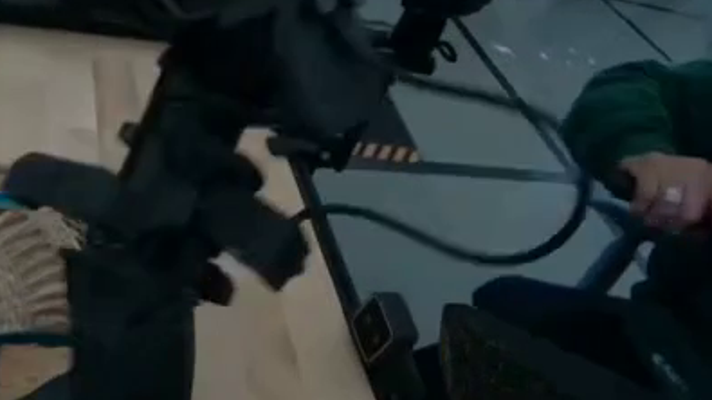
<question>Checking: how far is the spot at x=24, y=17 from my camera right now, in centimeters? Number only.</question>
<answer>61.1</answer>
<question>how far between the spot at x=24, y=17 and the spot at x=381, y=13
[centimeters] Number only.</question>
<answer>262.7</answer>
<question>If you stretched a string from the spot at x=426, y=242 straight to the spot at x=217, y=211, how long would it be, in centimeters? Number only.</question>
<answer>170.0</answer>
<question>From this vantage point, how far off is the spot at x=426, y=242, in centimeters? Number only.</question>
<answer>194.9</answer>
